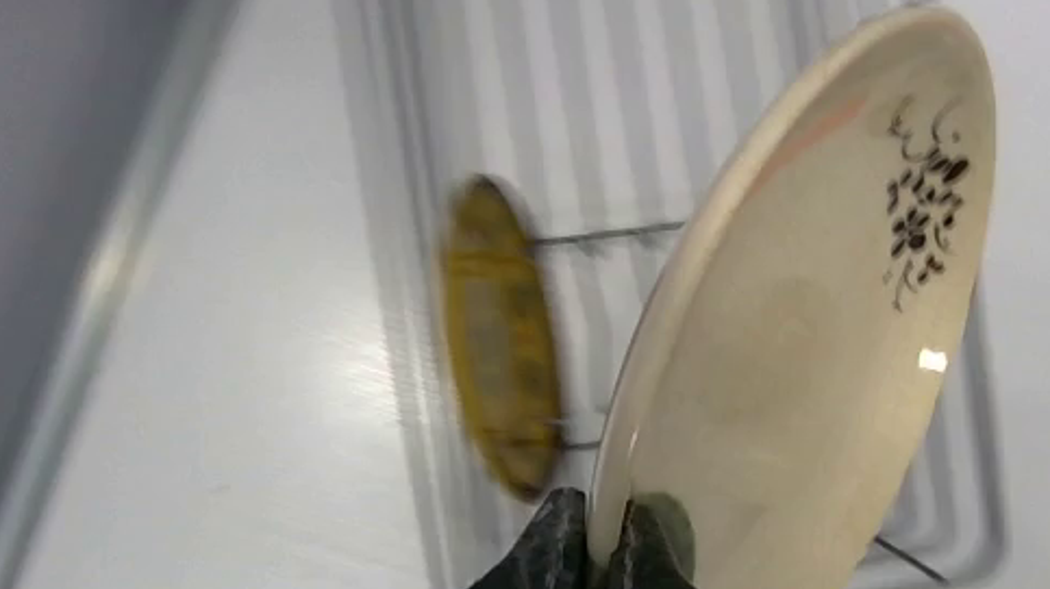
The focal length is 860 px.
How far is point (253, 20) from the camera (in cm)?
45.0
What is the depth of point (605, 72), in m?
0.472
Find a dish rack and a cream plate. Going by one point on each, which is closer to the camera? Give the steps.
Dish rack: pixel (583, 48), depth ~ 47.1 cm
Cream plate: pixel (801, 327), depth ~ 19.5 cm
Comparison: 19.5 < 47.1
Answer: cream plate
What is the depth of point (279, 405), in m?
0.451
